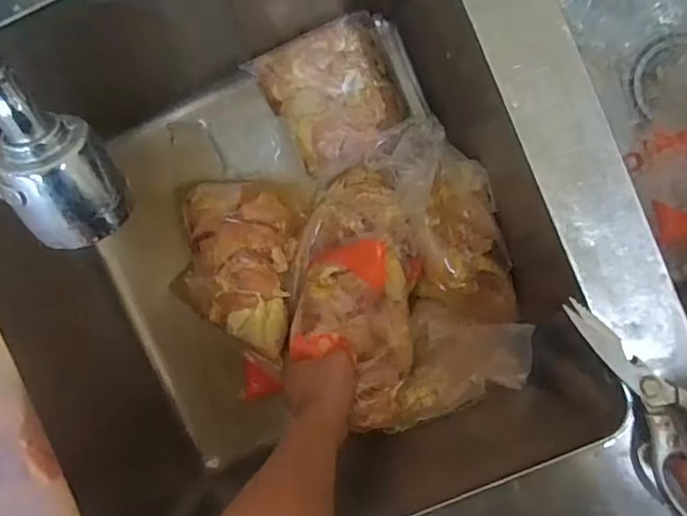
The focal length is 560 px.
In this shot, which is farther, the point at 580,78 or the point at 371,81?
the point at 371,81

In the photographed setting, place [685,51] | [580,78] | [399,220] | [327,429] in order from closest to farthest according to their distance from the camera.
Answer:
1. [580,78]
2. [327,429]
3. [399,220]
4. [685,51]

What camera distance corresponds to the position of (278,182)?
70.1cm

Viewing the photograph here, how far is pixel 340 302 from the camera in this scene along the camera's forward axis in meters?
0.590

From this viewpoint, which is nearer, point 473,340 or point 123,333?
point 473,340

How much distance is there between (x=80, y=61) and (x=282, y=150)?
0.907 feet

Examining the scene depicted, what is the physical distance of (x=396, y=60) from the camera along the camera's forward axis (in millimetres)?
694

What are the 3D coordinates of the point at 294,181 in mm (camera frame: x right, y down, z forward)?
(-61, -95, 702)

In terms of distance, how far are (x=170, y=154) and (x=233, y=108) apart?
0.321 ft

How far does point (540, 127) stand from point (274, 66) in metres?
0.369

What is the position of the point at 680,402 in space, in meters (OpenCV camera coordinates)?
(0.238, 0.102, 0.390)

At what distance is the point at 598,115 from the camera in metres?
0.396

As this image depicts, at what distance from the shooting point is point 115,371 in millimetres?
659

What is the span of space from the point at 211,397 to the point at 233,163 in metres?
0.303

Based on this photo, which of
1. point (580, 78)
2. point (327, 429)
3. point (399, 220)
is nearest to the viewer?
point (580, 78)

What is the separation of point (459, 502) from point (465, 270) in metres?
0.278

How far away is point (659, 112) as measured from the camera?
0.673 meters

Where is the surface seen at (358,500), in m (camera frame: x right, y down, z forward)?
(0.014, 0.229, 0.525)

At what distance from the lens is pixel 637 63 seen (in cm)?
69.1

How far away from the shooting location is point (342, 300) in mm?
590

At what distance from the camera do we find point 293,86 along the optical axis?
65.9cm

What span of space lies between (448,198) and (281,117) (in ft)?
0.745

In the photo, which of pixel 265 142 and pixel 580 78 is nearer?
pixel 580 78
